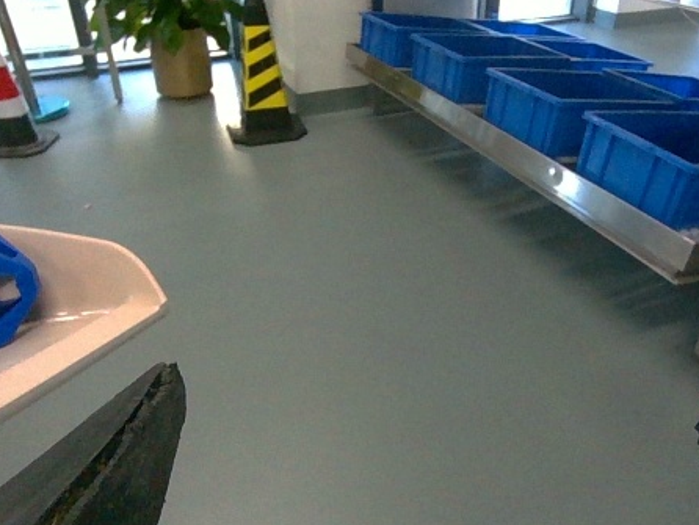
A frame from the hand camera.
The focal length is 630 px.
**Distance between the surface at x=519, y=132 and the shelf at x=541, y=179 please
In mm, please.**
I'd say 185 mm.

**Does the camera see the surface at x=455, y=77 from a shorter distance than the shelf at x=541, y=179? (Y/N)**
N

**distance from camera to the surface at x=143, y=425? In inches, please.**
I'd say 3.4 in.

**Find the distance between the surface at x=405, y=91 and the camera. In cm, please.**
Roughly 227.1 cm.

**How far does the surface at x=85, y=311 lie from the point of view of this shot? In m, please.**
Around 0.290 m.

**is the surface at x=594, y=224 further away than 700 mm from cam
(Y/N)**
Y

